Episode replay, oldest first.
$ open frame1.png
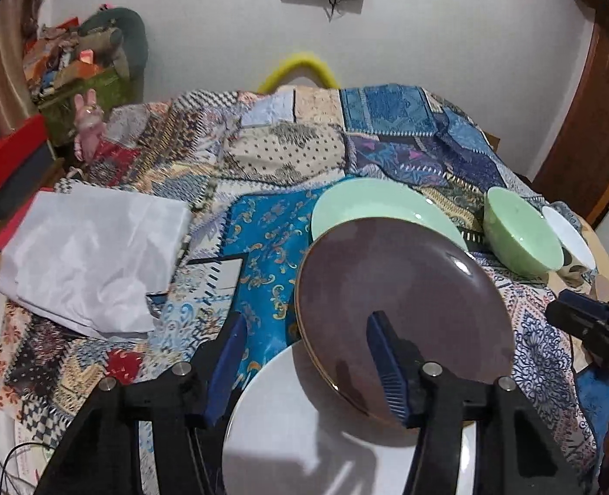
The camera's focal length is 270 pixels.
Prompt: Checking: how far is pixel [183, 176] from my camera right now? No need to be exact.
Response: 0.54 meters.

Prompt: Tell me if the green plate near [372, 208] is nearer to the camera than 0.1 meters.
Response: No.

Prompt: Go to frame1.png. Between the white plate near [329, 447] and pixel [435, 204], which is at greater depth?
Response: Pixel [435, 204].

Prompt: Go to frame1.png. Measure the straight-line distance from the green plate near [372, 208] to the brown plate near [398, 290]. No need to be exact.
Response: 0.13 meters.

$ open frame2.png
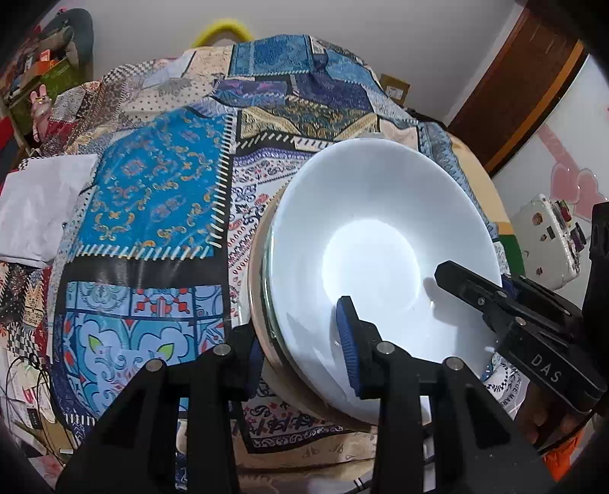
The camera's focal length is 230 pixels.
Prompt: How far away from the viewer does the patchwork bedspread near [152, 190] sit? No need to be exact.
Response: 0.22 meters.

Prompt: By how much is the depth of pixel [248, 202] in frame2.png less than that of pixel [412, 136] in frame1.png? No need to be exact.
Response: 0.37 meters.

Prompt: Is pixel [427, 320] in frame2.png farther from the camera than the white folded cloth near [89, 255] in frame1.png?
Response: No.

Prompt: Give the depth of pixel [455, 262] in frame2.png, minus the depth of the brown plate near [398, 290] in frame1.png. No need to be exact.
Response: -0.08 meters.

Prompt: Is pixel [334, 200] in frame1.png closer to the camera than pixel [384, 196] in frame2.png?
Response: No.

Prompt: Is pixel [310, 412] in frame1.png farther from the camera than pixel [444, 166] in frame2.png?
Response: No.

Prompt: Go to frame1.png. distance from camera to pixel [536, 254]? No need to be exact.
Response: 0.28 meters.

